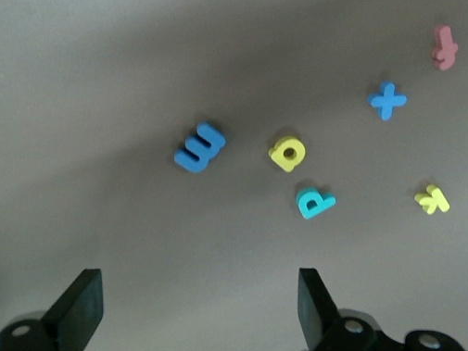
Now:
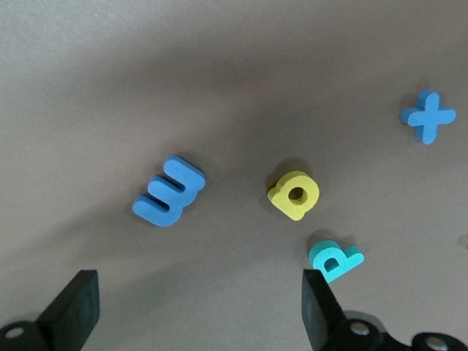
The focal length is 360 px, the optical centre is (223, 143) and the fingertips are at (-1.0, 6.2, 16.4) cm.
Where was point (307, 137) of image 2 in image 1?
[298, 111]
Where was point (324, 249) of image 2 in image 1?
[307, 193]
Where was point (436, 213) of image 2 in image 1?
[391, 171]
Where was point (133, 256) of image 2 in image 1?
[171, 192]
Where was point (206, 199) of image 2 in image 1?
[225, 153]
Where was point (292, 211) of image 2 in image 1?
[285, 165]
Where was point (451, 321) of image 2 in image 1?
[399, 251]
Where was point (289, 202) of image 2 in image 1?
[283, 158]
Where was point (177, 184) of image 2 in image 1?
[206, 143]
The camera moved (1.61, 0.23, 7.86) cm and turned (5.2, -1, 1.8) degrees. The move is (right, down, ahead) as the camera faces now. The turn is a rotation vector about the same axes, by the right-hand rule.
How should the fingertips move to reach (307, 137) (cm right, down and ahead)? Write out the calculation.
Same point in image 1: (298, 111)
Lens distortion: small
Corrected for the turn = (298, 111) rotated by (-5.2, 1, -1.8) degrees = (304, 141)
Parallax in y = 141 − 137 = 4 px, too small to triangulate
Depth by eye ≈ 19.8 cm
Right of the camera = (x − centre x) × depth / focal length = (307 − 223) × 19.8 / 360 = 4.6 cm
Down from the camera = (y − centre y) × depth / focal length = (137 − 143) × 19.8 / 360 = -0.3 cm
Offset = (right, down, depth) − fingertips = (4.6, -0.3, 19.8) − (-1.0, 6.2, 16.4) = (5.6, -6.5, 3.4) cm
If I closed now, would that point be between the fingertips? no
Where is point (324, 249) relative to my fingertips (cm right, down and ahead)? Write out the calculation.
Same point in image 1: (307, 193)
Lens distortion: small
Corrected for the turn = (307, 193) rotated by (-5.2, 1, -1.8) degrees = (317, 224)
Parallax in y = 224 − 249 = -25 px
Pixels from centre = 224 − 143 = 81 px
Depth = (focal length × move down − pixels from centre × move ahead) / parallax = (360 × 0.23 − 81 × 7.86) / (-25) = (82.8 − 636.66) / (-25) = -553.86 / (-25) = 22.2 cm
Right of the camera = (x − centre x) × depth / focal length = (324 − 223) × 22.2 / 360 = 6.2 cm
Down from the camera = (y − centre y) × depth / focal length = (249 − 143) × 22.2 / 360 = 6.5 cm
Offset = (right, down, depth) − fingertips = (6.2, 6.5, 22.2) − (-1.0, 6.2, 16.4) = (7.2, 0.3, 5.8) cm
If I closed now, would that point be between the fingertips? no
